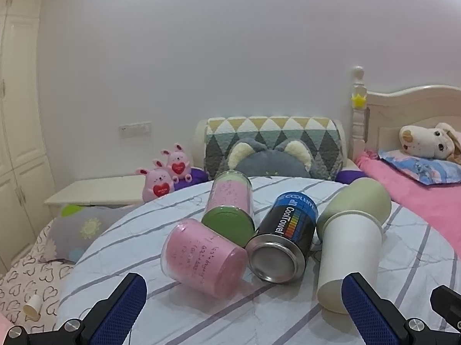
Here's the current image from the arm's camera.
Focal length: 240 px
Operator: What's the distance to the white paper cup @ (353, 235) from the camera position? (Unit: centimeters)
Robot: around 21.3 cm
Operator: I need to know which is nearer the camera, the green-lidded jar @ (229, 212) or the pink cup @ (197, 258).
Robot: the pink cup
